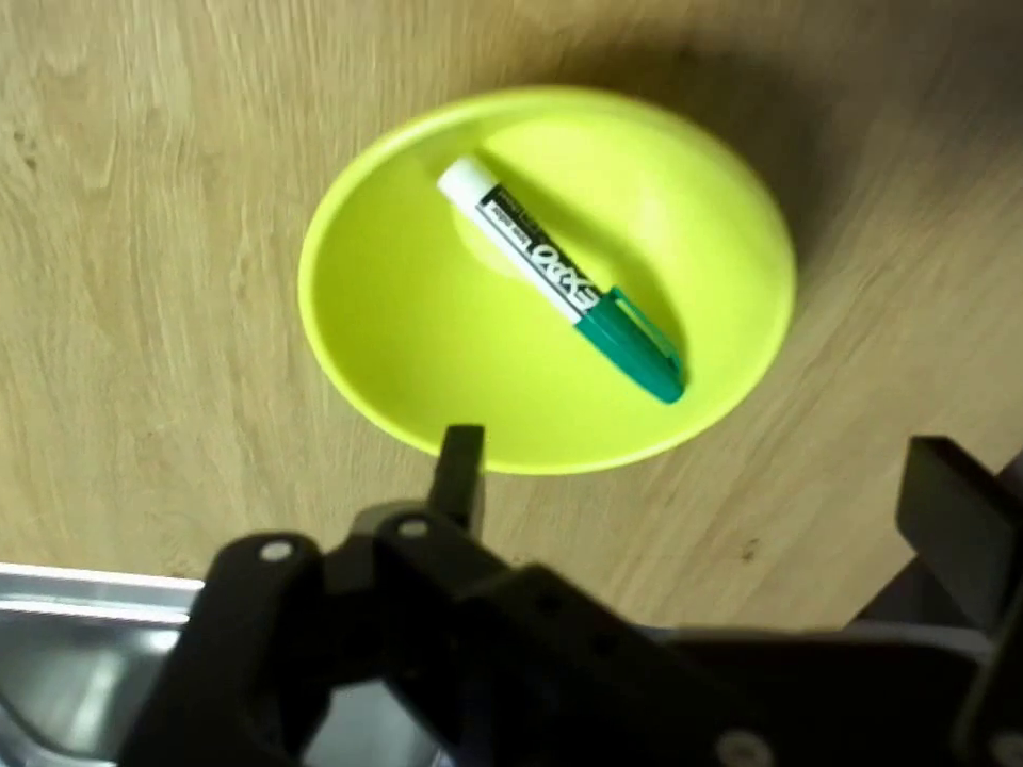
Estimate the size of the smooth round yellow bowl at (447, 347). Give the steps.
Real size ~ 16.4 cm
Edges: (298, 280), (794, 280)
Size in the image = 794 - 298 = 496 px
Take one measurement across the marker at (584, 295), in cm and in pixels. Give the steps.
Real size ~ 12.7 cm
Edges: (448, 167), (682, 388)
Size in the image = sqrt((682 - 448)**2 + (388 - 167)**2) = 322 px
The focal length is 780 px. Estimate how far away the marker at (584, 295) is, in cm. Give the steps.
Depth = focal length * real size / size in the image = 780 * 12.7 / 322 = 30.8 cm
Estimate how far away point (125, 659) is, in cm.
67.0
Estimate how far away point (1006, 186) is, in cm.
32.7
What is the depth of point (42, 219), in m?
0.34
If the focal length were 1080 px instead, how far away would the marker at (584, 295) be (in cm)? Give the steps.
Depth = focal length * real size / size in the image = 1080 * 12.7 / 322 = 42.6 cm
